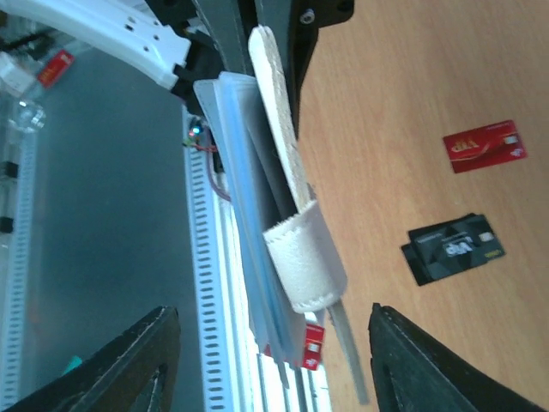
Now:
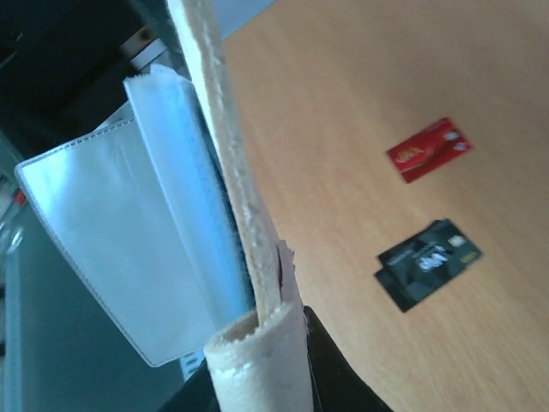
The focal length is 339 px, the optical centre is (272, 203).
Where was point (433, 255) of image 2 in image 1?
[461, 243]
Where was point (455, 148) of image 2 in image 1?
[511, 152]
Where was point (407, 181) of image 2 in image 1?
[456, 171]
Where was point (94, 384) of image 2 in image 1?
[103, 280]
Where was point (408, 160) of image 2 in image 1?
[461, 152]
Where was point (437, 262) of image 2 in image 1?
[462, 250]
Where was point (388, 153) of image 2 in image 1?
[443, 139]
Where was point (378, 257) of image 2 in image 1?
[408, 232]
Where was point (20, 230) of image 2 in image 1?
[42, 114]
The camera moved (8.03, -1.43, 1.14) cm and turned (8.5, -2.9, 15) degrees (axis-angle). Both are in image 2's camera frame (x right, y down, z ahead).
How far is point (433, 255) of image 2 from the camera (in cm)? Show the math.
Match in image 1: (461, 243)
Lens distortion: small
With the camera's turn undone = (461, 243) rotated by (-8.5, 2.9, -15) degrees = (499, 241)
Disparity in x = 499 - 433 = 66 px
Pixels from centre = 499 - 272 = 227 px
Depth = (focal length * move right - pixels from centre * move ahead) / disparity = (339 * 8.03 - 227 * 1.14) / 66 = (2722.17 - 258.78) / 66 = 2463.39 / 66 = 37.3 cm
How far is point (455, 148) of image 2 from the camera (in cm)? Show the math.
Match in image 1: (511, 152)
Lens distortion: small
With the camera's turn undone = (511, 152) rotated by (-8.5, 2.9, -15) degrees = (516, 138)
Disparity in x = 516 - 455 = 61 px
Pixels from centre = 516 - 272 = 244 px
Depth = (focal length * move right - pixels from centre * move ahead) / disparity = (339 * 8.03 - 244 * 1.14) / 61 = (2722.17 - 278.16) / 61 = 2444.01 / 61 = 40.1 cm
